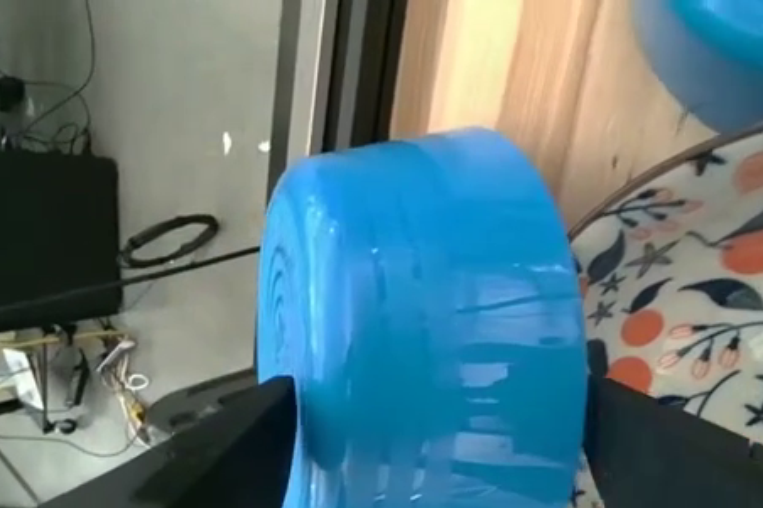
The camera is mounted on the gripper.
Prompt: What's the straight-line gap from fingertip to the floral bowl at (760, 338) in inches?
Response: 3.0 inches.

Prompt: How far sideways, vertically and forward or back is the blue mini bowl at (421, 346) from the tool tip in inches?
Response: Left by 0.2 inches; up by 0.7 inches; back by 0.5 inches.

